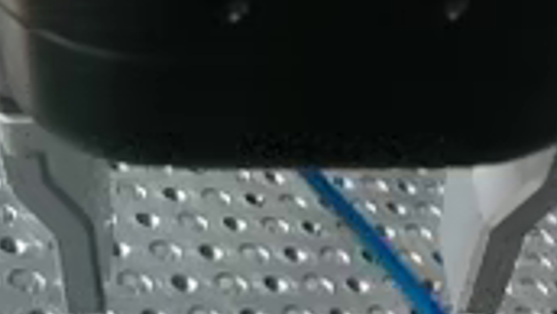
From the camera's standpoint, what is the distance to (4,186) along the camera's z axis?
261 millimetres

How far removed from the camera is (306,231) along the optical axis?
0.298m

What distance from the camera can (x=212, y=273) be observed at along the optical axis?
0.259 m

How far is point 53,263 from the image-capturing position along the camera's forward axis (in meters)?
0.237

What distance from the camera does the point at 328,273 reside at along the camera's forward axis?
0.281 meters

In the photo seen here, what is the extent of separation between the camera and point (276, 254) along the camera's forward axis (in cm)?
28.0

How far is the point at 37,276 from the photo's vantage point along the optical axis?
231mm

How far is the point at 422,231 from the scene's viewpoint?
328 mm

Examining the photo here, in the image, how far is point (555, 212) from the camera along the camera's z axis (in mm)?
380
